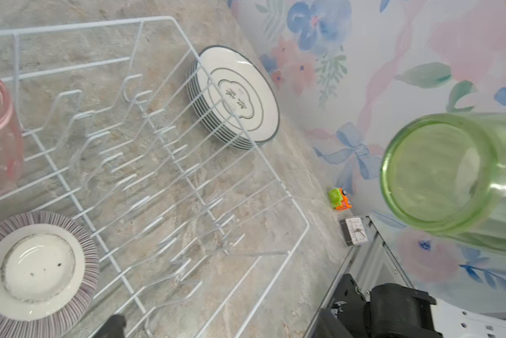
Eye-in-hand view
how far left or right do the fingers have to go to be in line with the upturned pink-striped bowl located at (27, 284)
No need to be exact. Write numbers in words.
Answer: one hundred forty millimetres left
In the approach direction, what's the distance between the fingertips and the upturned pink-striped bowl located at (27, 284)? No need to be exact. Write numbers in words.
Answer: ninety-two millimetres
